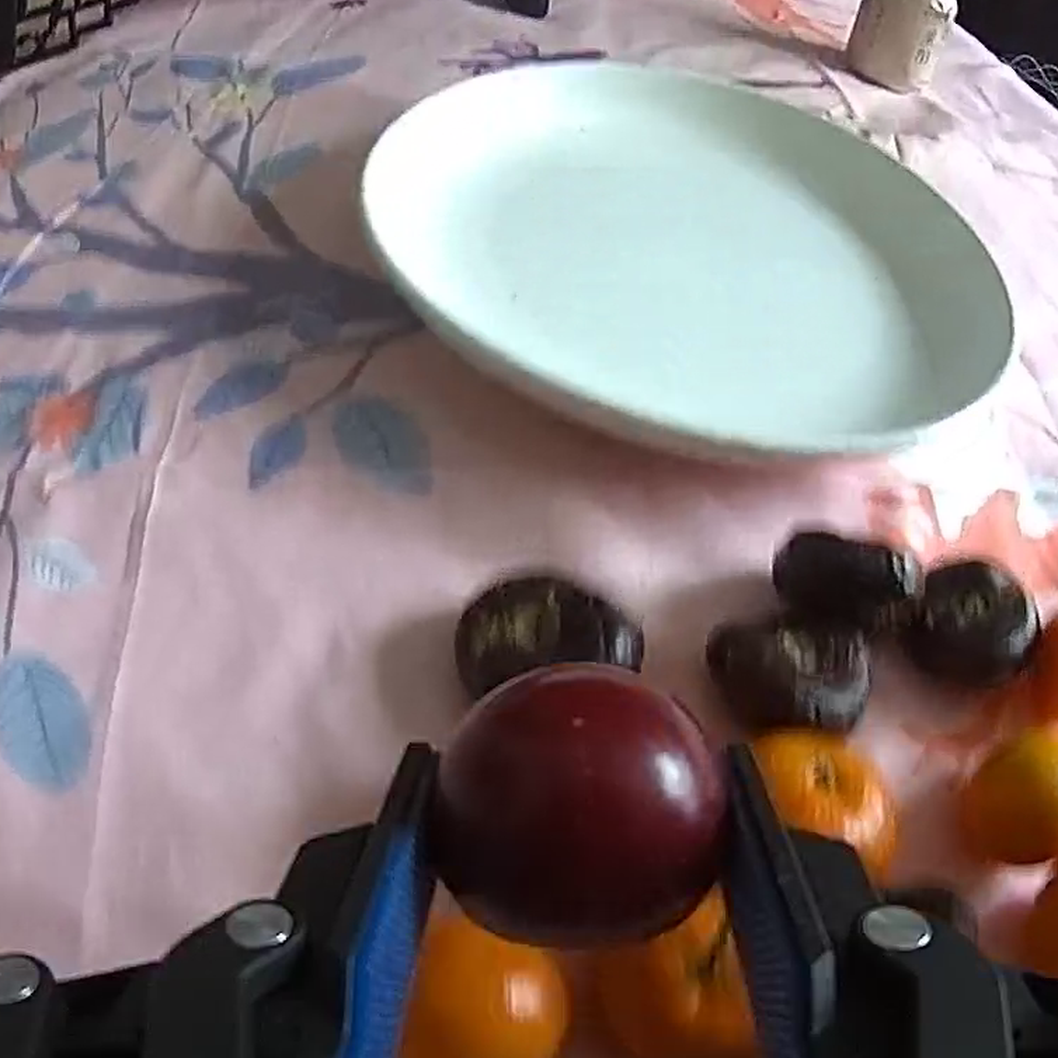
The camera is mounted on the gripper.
Q1. How wide is the dark red plum at (x=581, y=799) from the gripper's point of view (mm)? Roughly is fine.
A1. The dark red plum at (x=581, y=799): about 36 millimetres.

Q2. Looking at this photo, what's the depth of the dark red plum at (x=581, y=799) (mm)? Roughly is fine.
A2. Roughly 97 millimetres from the viewpoint.

